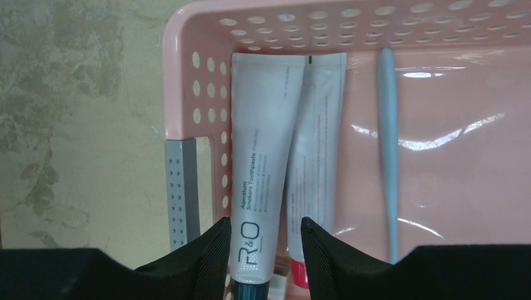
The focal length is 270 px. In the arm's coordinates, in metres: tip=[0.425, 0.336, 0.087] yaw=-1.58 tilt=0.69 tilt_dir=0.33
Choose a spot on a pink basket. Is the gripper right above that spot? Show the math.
Pink basket: at (459, 42)
Spot straight below the gripper: (279, 203)
Offset right in the image ≈ 0.106 m
Offset up in the image ≈ 0.100 m
Image right, in the arm's axes = (cos(yaw), sin(yaw)) = (cos(-1.58), sin(-1.58)) = (-0.009, -1.000)
Image up, in the arm's axes = (-sin(yaw), cos(yaw)) = (1.000, -0.009)
Move = offset right · image right + offset up · image up = 0.106 · (-0.009, -1.000) + 0.100 · (1.000, -0.009) = (0.099, -0.107) m
Target = tip + move = (0.425, 0.336) + (0.099, -0.107) = (0.524, 0.229) m
Length of the move = √(0.099² + (-0.107)²) = 0.146 m
Lined up (within 0.02 m)? 0.146 ≥ 0.02, so no
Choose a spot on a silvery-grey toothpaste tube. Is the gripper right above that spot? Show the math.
Silvery-grey toothpaste tube: at (266, 74)
Spot straight below the gripper: (279, 203)
Offset right in the image ≈ -0.008 m
Offset up in the image ≈ 0.083 m
Image right, in the arm's axes = (cos(yaw), sin(yaw)) = (cos(-1.58), sin(-1.58)) = (-0.009, -1.000)
Image up, in the arm's axes = (-sin(yaw), cos(yaw)) = (1.000, -0.009)
Move = offset right · image right + offset up · image up = -0.008 · (-0.009, -1.000) + 0.083 · (1.000, -0.009) = (0.083, 0.007) m
Target = tip + move = (0.425, 0.336) + (0.083, 0.007) = (0.508, 0.343) m
Length of the move = √(0.083² + 0.007²) = 0.083 m
Lined up (within 0.02 m)? 0.083 ≥ 0.02, so no
